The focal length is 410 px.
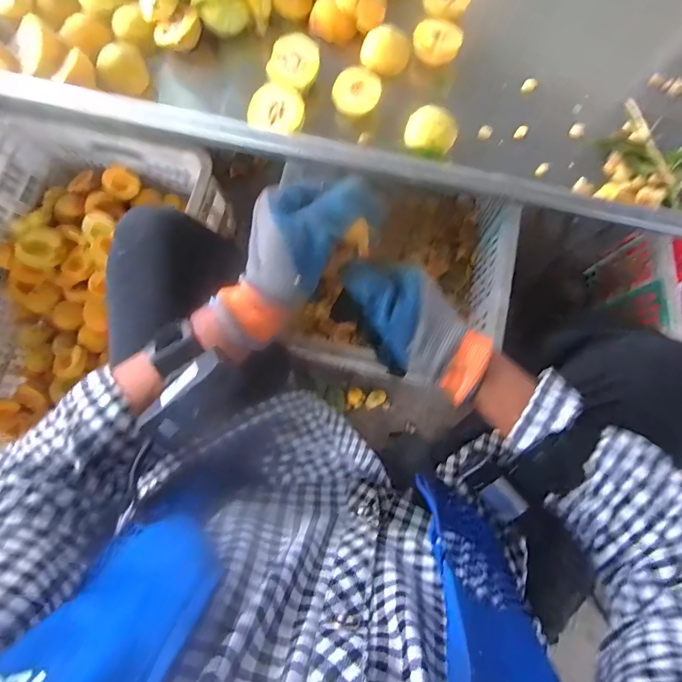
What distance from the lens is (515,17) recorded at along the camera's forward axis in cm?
70.8

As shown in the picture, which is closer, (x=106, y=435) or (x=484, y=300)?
(x=106, y=435)

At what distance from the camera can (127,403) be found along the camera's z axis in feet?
0.988

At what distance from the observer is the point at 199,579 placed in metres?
0.195

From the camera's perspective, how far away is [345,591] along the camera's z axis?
236 mm

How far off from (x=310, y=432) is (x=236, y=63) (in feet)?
1.600

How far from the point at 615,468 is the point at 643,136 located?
1.306ft

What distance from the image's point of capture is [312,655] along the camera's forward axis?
0.186 m

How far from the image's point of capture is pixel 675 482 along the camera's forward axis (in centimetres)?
26.3

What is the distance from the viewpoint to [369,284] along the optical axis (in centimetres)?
30.3

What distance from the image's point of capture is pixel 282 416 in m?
0.430

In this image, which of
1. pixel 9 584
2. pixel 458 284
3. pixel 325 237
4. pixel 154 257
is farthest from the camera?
pixel 458 284

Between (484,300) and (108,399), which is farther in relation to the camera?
(484,300)

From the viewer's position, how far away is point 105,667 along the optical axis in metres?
0.167

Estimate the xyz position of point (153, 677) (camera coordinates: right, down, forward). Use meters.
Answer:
(-0.067, 0.121, 0.165)

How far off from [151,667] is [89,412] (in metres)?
0.183

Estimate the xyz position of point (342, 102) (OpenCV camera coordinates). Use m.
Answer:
(0.003, -0.276, 0.459)

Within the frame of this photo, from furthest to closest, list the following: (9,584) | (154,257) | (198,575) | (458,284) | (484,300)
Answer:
(458,284), (484,300), (154,257), (9,584), (198,575)

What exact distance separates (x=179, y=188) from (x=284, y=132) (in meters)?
0.368

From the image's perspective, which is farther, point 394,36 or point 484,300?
point 484,300

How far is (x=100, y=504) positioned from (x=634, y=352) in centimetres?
48.1

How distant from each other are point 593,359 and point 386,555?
1.027 feet

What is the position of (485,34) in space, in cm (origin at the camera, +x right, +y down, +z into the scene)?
(28.2, -59.4, 74.2)
